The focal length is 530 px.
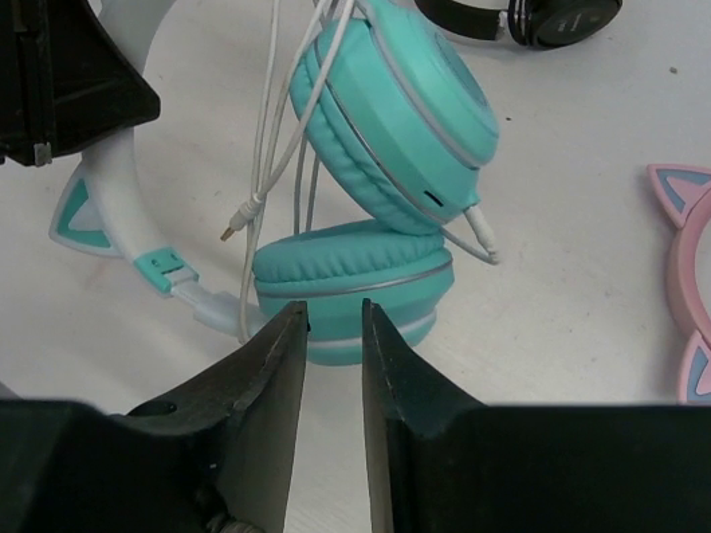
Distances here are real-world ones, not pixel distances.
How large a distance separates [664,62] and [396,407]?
45.7cm

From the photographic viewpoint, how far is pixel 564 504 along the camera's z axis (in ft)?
0.101

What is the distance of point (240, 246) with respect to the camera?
0.397 metres

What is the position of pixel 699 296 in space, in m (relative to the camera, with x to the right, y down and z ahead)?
(0.222, 0.019, 0.336)

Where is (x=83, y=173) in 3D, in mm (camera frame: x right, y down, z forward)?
(-135, -46, 259)

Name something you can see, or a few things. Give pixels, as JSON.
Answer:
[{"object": "thin white cable", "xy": [277, 129]}]

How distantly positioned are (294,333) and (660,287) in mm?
326

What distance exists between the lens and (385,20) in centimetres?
18.3

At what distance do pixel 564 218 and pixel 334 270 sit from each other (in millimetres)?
251

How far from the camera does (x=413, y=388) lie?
87mm

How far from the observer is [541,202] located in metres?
0.391

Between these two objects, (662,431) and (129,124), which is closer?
(662,431)

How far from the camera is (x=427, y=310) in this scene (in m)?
0.217

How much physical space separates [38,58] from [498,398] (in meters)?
0.315

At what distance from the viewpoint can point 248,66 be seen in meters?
0.444

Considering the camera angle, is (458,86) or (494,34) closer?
(458,86)

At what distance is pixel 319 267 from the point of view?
199 millimetres

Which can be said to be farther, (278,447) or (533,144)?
(533,144)
